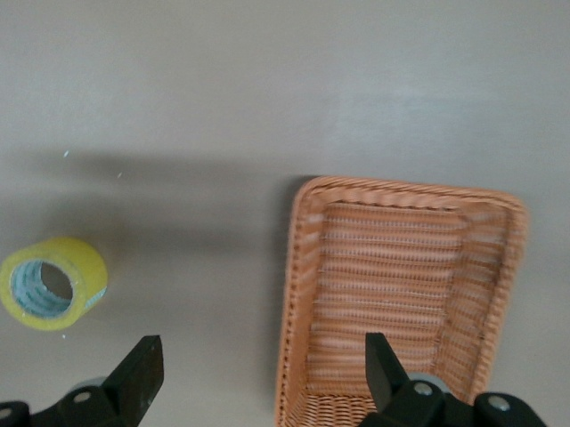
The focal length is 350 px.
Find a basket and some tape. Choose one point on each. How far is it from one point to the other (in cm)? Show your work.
Basket: at (412, 262), depth: about 43.0 cm
Tape: at (40, 304), depth: about 44.3 cm
Difference in the image plane: about 48.1 cm
Depth difference = 44.3 - 43.0 = 1.3 cm
Straight-line distance = sqrt(difference in the image plane^2 + depth difference^2) = sqrt(48.1^2 + 1.3^2) = 48.1 cm
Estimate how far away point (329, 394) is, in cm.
47.3
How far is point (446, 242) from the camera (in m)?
0.421
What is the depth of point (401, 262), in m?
0.431
